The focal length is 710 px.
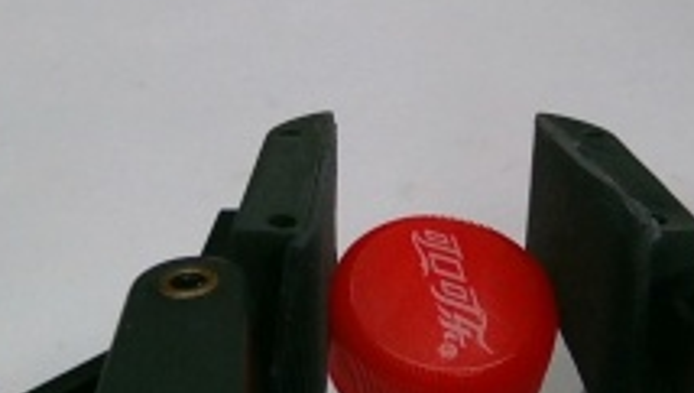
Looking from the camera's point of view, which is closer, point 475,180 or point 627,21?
point 475,180

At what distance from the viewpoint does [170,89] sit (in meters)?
0.35

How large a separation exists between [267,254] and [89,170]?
256 millimetres

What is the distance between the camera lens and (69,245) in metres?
0.29

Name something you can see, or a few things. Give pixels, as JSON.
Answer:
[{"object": "red bottle cap", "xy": [442, 329]}]

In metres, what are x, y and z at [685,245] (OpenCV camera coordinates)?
(0.037, 0.005, 0.076)

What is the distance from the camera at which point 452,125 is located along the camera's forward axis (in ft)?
1.21

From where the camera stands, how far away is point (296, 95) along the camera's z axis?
36.3 centimetres

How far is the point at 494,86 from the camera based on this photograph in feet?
1.29

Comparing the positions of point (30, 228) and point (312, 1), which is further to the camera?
point (312, 1)

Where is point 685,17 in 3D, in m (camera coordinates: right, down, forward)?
(0.240, -0.126, 0.478)

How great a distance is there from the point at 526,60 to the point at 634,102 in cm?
6.8

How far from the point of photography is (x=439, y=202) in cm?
33.4

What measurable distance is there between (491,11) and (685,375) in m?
0.40

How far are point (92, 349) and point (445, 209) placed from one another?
0.535ft

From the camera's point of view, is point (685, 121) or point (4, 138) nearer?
point (4, 138)

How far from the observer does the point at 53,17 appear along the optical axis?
0.37 m

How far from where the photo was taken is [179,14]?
1.270ft
